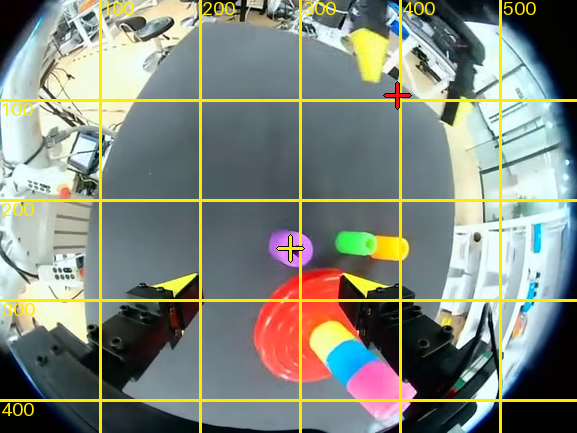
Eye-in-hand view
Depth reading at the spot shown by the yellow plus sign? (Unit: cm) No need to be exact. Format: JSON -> {"estimate_cm": 18}
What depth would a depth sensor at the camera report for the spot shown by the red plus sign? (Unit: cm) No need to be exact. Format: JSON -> {"estimate_cm": 30}
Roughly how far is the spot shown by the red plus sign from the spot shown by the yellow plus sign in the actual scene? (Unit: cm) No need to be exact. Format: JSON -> {"estimate_cm": 40}
